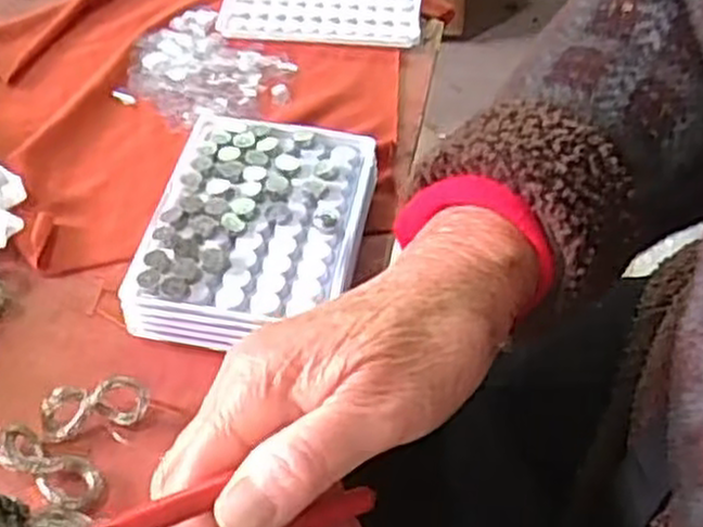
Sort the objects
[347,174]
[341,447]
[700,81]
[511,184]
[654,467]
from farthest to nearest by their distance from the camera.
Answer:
[347,174], [654,467], [700,81], [511,184], [341,447]

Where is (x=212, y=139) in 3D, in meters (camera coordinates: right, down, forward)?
(-0.072, -0.063, 0.438)

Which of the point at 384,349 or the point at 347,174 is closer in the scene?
the point at 384,349

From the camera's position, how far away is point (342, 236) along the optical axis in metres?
0.41

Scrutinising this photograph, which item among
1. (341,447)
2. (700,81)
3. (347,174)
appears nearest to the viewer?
(341,447)

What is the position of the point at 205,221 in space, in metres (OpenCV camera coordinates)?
(-0.068, -0.019, 0.399)

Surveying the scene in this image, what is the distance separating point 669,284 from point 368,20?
0.821 feet

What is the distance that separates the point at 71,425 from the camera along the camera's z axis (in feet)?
1.14

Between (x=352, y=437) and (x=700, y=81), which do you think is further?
(x=700, y=81)

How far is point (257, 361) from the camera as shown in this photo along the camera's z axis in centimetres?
25.7

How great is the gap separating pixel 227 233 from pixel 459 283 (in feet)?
0.51

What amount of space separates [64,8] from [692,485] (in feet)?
1.51

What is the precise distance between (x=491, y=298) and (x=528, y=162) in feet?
0.16

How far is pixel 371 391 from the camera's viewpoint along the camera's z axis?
0.25 m

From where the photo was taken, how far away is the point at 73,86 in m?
0.51

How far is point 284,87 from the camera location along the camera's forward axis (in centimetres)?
51.4

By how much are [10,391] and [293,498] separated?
186mm

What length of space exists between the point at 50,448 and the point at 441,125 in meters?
1.07

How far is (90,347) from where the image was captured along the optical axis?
1.271 feet

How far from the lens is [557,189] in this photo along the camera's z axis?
11.32 inches

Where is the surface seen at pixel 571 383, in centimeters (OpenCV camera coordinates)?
(12.1, 6.7, 47.4)

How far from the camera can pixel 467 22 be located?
4.964 ft

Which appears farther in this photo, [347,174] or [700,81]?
[347,174]
